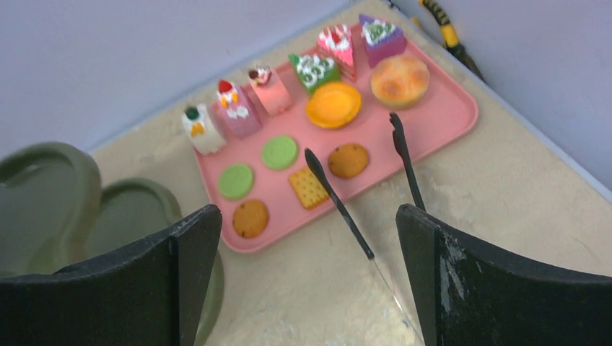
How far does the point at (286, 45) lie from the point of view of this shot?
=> Around 46.1 cm.
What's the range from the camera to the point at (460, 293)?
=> Around 8.6 cm.
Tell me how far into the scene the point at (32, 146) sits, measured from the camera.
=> Around 27.1 cm.
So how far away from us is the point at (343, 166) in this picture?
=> Around 34.1 cm.
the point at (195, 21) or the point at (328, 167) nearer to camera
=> The point at (328, 167).
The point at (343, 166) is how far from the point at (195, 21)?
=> Around 29.0 cm.
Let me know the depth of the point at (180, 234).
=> Around 10.2 cm.
